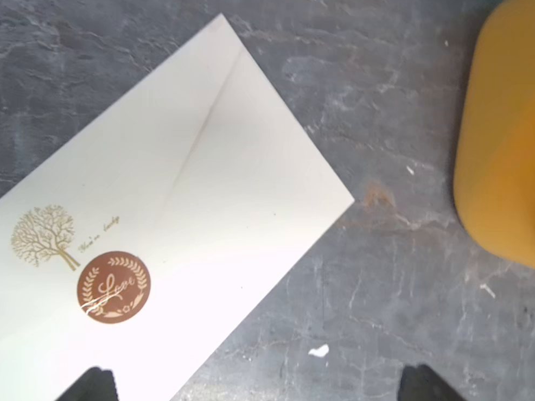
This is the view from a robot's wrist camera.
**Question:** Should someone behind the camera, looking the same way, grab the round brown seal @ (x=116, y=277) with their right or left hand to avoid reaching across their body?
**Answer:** left

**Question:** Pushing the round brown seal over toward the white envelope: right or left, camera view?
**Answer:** right

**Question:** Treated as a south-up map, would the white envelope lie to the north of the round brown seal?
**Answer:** no

